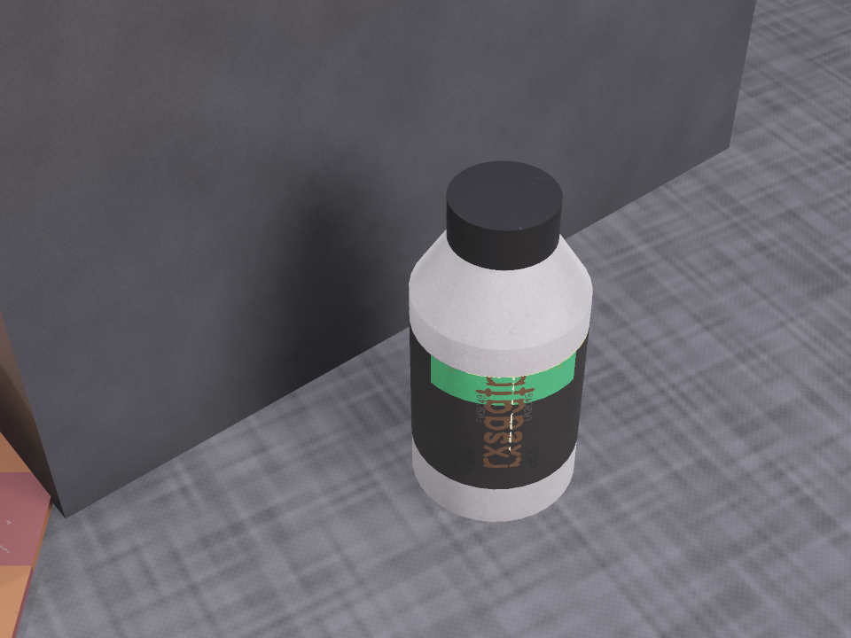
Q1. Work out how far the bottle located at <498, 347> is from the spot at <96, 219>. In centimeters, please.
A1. 10.9 cm

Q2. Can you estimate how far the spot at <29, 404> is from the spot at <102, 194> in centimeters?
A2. 6.5 cm

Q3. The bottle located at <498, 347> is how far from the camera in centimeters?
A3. 33.2 cm

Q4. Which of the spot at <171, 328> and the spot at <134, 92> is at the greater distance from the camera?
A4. The spot at <171, 328>

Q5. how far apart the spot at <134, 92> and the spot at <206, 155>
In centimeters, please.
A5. 3.2 cm

